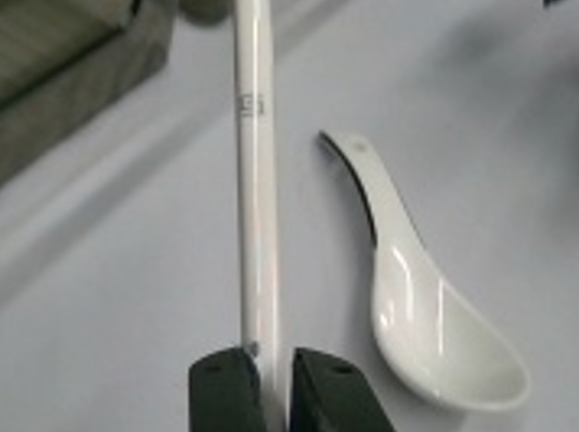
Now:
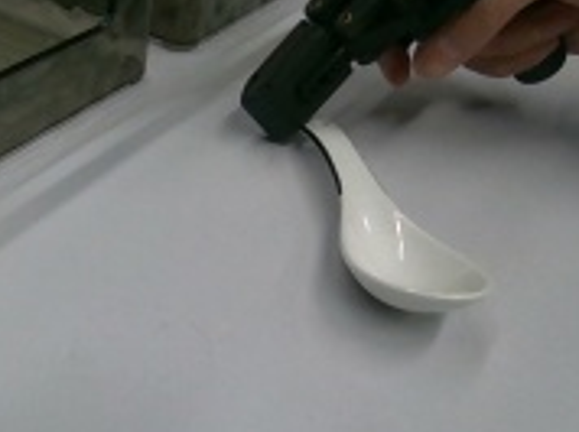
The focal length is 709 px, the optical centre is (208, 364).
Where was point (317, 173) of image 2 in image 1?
[347, 203]
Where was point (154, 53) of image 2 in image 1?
[180, 31]
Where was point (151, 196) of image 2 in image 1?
[171, 233]
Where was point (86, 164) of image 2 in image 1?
[100, 186]
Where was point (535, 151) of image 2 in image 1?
out of view
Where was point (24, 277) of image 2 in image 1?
[32, 343]
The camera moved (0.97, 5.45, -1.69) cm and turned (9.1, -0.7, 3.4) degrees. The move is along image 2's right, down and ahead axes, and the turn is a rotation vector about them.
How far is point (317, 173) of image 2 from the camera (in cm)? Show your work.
Same point in image 1: (347, 203)
Lens distortion: small
Without the rotation = (347, 203) rotated by (-9.1, 0.7, -3.4) degrees = (346, 310)
Shift in y = 310 − 173 = 137 px
Pixels from centre = 310 − 364 = -54 px
Depth = (focal length × move down − pixels from centre × move ahead) ÷ shift = (709 × 5.45 − (-54) × (-1.69)) ÷ 137 = (3864.05 − 91.26) ÷ 137 = 3772.79 ÷ 137 = 27.5 cm
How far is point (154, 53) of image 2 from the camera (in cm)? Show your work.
Same point in image 1: (180, 31)
Lens distortion: small
Without the rotation = (180, 31) rotated by (-9.1, 0.7, -3.4) degrees = (175, 162)
Shift in y = 162 − 53 = 109 px
Pixels from centre = 162 − 364 = -202 px
Depth = (focal length × move down − pixels from centre × move ahead) ÷ shift = (709 × 5.45 − (-202) × (-1.69)) ÷ 109 = (3864.05 − 341.38) ÷ 109 = 3522.67 ÷ 109 = 32.3 cm
